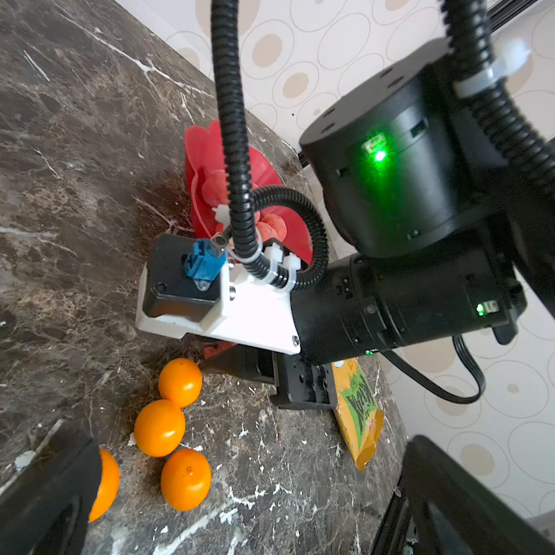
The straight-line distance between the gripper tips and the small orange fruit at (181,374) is fourteen centimetres.
